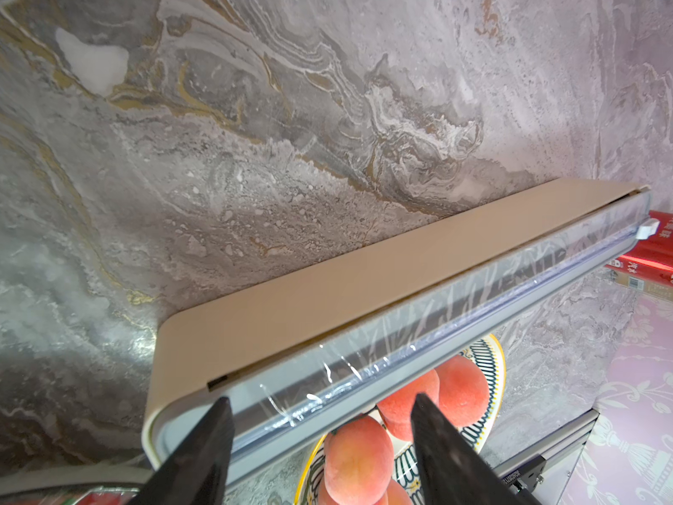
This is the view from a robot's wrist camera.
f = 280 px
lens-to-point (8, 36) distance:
0.088 metres.
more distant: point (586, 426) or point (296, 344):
Point (586, 426).
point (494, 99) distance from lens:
0.204 metres.
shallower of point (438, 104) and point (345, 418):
Point (345, 418).
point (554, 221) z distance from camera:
0.190 metres.
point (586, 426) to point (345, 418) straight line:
0.748 metres.
